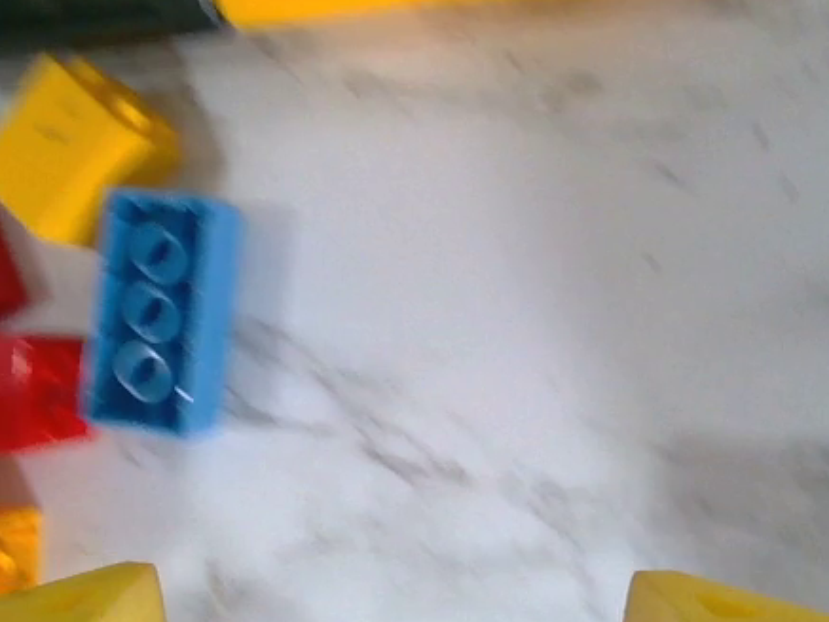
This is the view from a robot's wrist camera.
Input: Would the centre of the photo get closer to the tilted yellow block located at x=69, y=143 if the tilted yellow block located at x=69, y=143 were nudged slightly leftward?
Output: No.
Input: If air were blown at the blue three-stud brick located at x=160, y=336 from the outside inward toward the photo's middle, which way would the blue three-stud brick located at x=160, y=336 be pushed, right or left?
Output: Right.
Input: In pixel coordinates with the origin at the top-left and y increasing downward, which has the larger y value: the blue three-stud brick located at x=160, y=336 or the tilted yellow block located at x=69, y=143?
Output: The blue three-stud brick.
